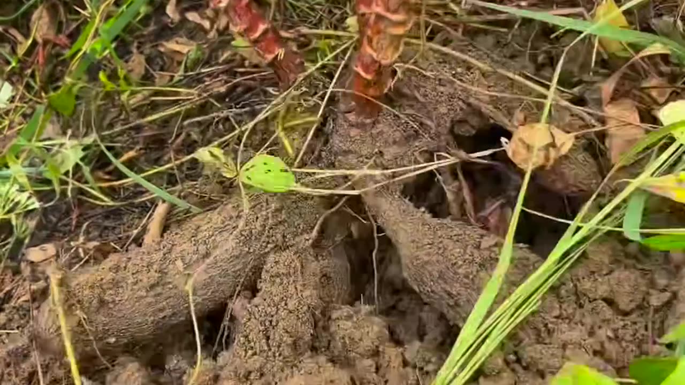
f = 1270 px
distance from the spotted green leaf at x=268, y=174 to the exposed root at x=163, y=276 is roughly 11.8 cm
distance from the dry brown leaf at x=540, y=140 to the thin twig at x=322, y=107 is roughly 18.2 cm
distance from the green grass blade at x=146, y=183 to the spot at pixel x=656, y=147 is roughly 41.5 cm
distance from the spot at pixel x=409, y=253 to the spot at pixel x=259, y=146 is roughly 17.2 cm
The depth at the exposed root at x=163, y=276 is 99.9 cm.
The dry brown leaf at x=540, y=140 appears at a camera distance of 95.5 cm.
From the viewpoint of this photo, the spot at pixel x=259, y=146 is 106.6 cm away.
